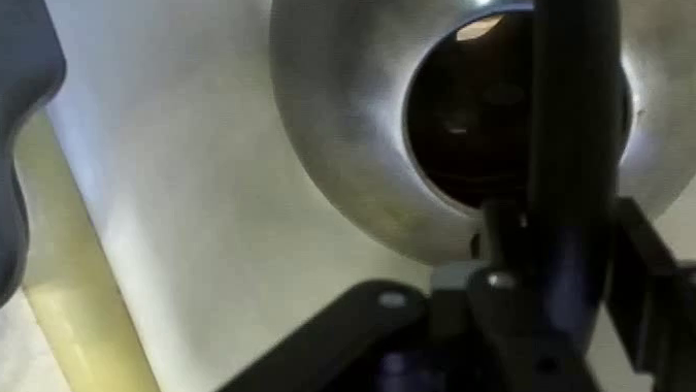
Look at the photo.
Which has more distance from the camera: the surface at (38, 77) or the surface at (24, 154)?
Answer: The surface at (24, 154)
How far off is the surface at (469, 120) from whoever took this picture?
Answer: 25.6 cm
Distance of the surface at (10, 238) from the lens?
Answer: 22.0 cm
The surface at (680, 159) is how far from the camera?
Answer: 26.6 cm
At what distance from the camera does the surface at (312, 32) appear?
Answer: 27.1 cm
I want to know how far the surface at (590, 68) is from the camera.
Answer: 14.8 cm
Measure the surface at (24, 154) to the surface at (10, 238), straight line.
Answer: 3.9 cm
